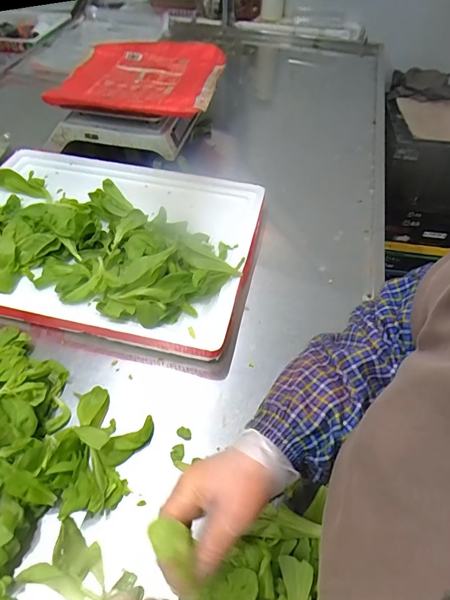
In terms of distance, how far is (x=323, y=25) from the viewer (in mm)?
1235

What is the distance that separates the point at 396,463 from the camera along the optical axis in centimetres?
22.1

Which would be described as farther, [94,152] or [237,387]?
[94,152]

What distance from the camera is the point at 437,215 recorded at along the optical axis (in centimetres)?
149.8

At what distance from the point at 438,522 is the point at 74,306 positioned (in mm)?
525

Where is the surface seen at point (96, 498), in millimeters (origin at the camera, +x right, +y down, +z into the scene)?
(-140, 216, 421)

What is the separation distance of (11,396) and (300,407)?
35.0 cm

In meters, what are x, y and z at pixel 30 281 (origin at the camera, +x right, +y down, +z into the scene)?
(-0.309, -0.030, 0.615)

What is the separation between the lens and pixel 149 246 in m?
0.603

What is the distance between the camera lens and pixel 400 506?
8.10 inches

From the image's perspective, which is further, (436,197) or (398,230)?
(398,230)

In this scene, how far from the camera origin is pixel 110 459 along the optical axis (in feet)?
1.518

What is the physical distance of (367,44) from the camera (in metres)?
1.514

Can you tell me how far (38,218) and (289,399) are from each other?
534 mm

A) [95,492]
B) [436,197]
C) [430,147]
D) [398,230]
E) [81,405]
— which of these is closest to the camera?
[95,492]

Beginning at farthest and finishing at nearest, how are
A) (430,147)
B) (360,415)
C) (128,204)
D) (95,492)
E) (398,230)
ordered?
(398,230), (430,147), (128,204), (95,492), (360,415)

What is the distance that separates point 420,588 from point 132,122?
2.652ft

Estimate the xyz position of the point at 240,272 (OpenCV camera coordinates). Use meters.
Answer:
(0.024, -0.044, 0.611)

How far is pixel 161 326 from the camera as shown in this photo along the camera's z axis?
553 mm

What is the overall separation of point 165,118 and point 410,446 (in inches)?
27.94

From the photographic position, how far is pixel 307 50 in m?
1.337

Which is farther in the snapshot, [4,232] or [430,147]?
[430,147]

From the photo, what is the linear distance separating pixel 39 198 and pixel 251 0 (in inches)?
53.00
